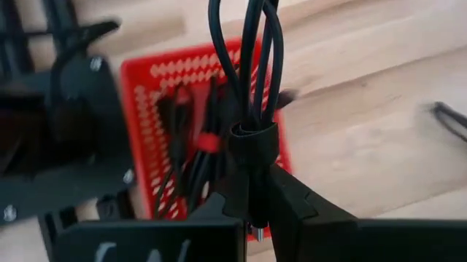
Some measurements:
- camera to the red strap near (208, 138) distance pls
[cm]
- I'd estimate 19.9 centimeters.
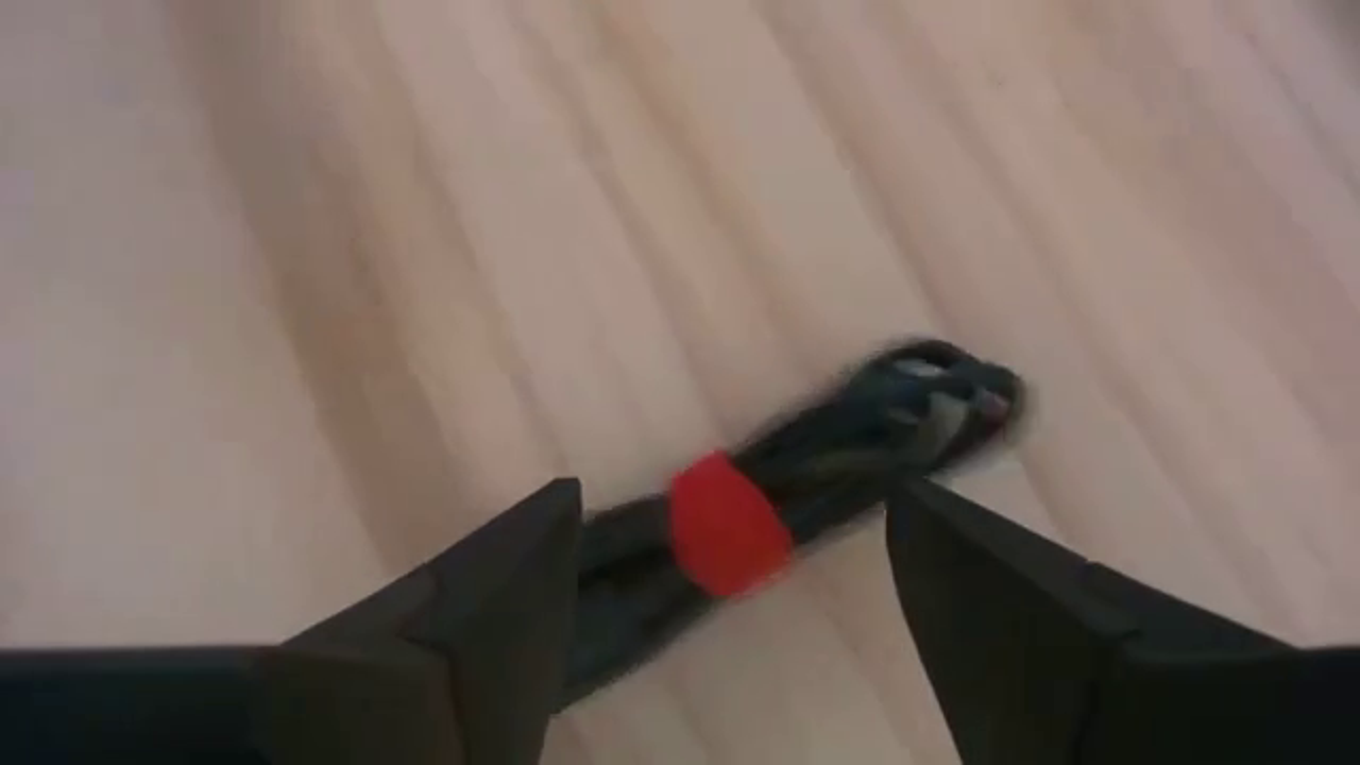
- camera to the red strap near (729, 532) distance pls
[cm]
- I'd estimate 13.3 centimeters.
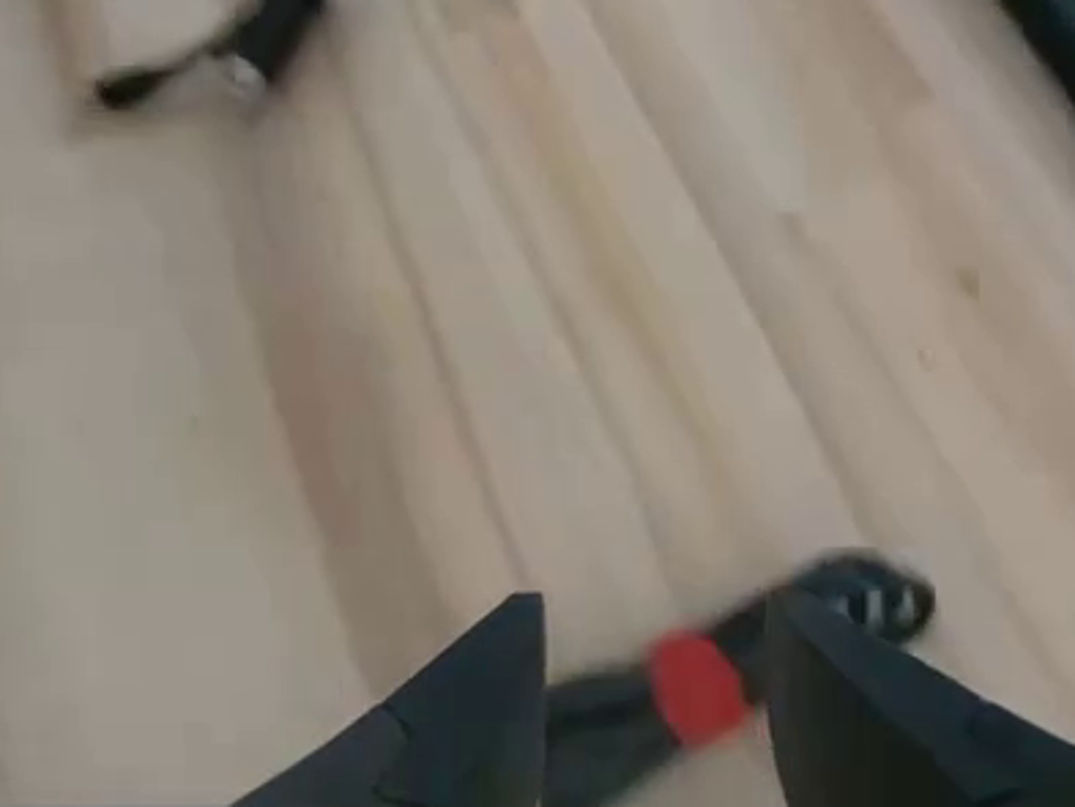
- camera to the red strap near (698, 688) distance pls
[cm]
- I'd estimate 20.9 centimeters.
